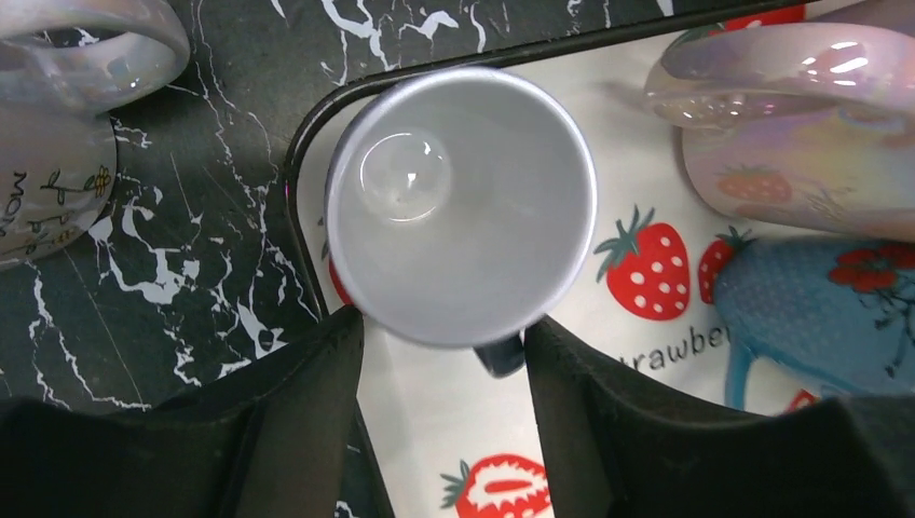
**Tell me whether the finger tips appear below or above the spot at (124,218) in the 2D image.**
below

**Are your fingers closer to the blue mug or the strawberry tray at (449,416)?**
the strawberry tray

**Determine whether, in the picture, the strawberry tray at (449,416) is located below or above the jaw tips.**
below

